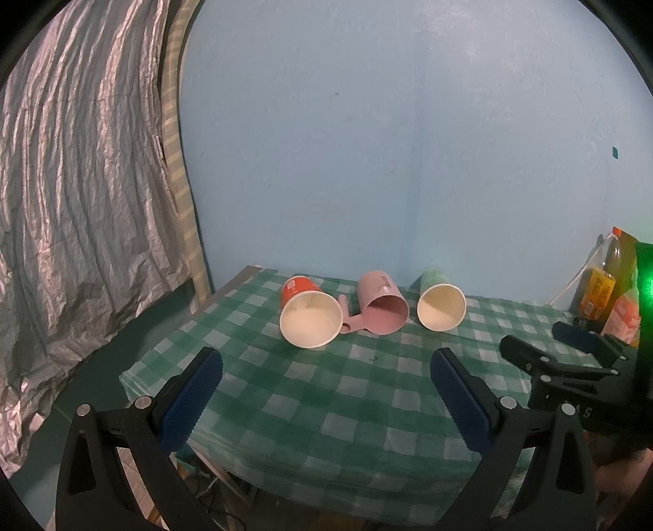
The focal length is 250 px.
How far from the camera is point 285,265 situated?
580mm

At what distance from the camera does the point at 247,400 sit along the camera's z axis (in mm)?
261

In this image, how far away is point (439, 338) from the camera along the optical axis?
0.385m

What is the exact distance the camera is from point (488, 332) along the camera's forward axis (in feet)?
1.300

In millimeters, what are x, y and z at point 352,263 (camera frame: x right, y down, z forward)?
(60, -27, 543)

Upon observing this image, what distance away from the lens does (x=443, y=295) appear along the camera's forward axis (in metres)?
0.413

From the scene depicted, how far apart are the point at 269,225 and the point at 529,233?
59.6 cm

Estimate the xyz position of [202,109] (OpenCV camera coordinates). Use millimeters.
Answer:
(-295, -399, 451)

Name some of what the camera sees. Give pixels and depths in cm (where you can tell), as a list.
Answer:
- pale blue wall (387, 142): 42.1 cm
- green cup (438, 302): 43.7 cm
- crinkled silver sheet (74, 204)
- table (326, 408): 26.3 cm
- red cup (309, 311): 38.1 cm
- pink cup (381, 306): 42.1 cm

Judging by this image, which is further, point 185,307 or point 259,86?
point 185,307

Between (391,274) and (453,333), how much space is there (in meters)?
0.192

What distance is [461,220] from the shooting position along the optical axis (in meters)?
0.451

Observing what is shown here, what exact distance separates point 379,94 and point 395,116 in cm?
5.6

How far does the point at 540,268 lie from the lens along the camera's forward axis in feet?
1.455

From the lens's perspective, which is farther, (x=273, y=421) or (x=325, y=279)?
(x=325, y=279)

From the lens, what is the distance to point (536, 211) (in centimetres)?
39.5

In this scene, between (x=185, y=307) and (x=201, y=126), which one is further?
(x=185, y=307)

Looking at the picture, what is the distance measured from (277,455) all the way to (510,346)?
0.233 meters
